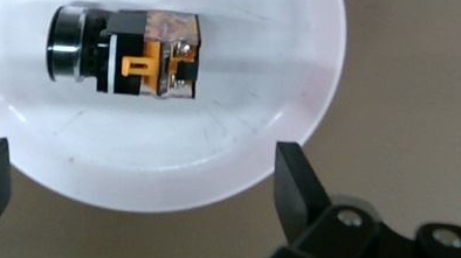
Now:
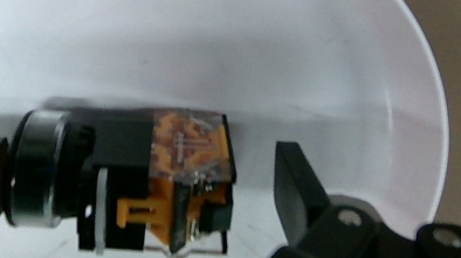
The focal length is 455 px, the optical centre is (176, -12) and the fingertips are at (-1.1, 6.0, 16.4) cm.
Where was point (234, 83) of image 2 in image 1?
out of view
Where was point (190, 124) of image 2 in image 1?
[172, 19]
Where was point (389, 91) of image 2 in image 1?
[310, 1]
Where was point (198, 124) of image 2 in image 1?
[178, 19]
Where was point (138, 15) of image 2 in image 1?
out of view
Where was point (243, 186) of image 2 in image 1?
[211, 68]
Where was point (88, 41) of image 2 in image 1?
out of view
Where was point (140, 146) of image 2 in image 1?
[138, 26]
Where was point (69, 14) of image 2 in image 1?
out of view
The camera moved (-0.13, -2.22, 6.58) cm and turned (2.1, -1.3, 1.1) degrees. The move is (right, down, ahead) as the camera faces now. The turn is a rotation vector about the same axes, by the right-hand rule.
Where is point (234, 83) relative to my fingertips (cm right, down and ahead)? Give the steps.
In image 1: out of view, so can't triangulate
Depth by eye ≈ 15.3 cm
Right of the camera = (x - centre x) · depth / focal length = (234 - 176) · 15.3 / 455 = 2.0 cm
Down from the camera = (y - centre y) · depth / focal length = (83 - (-12)) · 15.3 / 455 = 3.2 cm
From the fingertips = (right, down, depth) - fingertips = (2.0, 3.2, 15.3) - (-1.1, 6.0, 16.4) = (3.1, -2.8, -1.1) cm
Between the fingers? no
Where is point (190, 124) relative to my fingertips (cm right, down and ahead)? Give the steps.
In image 1: (172, 19)
Lens distortion: small
With the camera's turn undone = (172, 19) rotated by (-2.1, 1.3, -1.1) degrees = (183, 36)
Parallax in y = 36 - 124 = -88 px
Pixels from centre = 36 - (-12) = 48 px
Depth = (focal length · move down - pixels from centre · move ahead) / parallax = (455 · (-2.22) - 48 · 6.58) / (-88) = (-1010.1 - 315.84) / (-88) = -1325.94 / (-88) = 15.1 cm
Right of the camera = (x - centre x) · depth / focal length = (190 - 176) · 15.1 / 455 = 0.5 cm
Down from the camera = (y - centre y) · depth / focal length = (124 - (-12)) · 15.1 / 455 = 4.5 cm
From the fingertips = (right, down, depth) - fingertips = (0.5, 4.5, 15.1) - (-1.1, 6.0, 16.4) = (1.6, -1.5, -1.3) cm
Between the fingers? maybe
